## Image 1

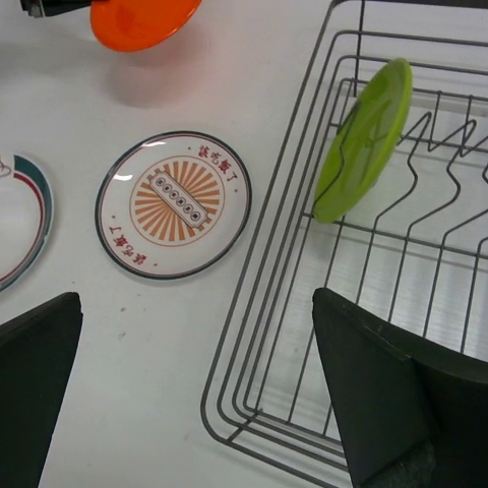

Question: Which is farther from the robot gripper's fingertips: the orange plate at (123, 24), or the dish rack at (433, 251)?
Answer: the orange plate

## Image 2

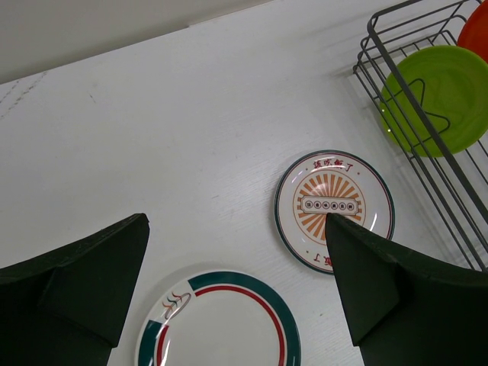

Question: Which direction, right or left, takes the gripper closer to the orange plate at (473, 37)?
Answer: right

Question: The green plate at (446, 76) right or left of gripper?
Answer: right

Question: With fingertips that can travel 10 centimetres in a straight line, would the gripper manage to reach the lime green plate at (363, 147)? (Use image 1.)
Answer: no

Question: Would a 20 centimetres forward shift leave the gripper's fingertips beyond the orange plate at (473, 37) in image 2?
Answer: no

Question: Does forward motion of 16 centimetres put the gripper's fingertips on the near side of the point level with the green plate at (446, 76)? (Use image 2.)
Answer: yes

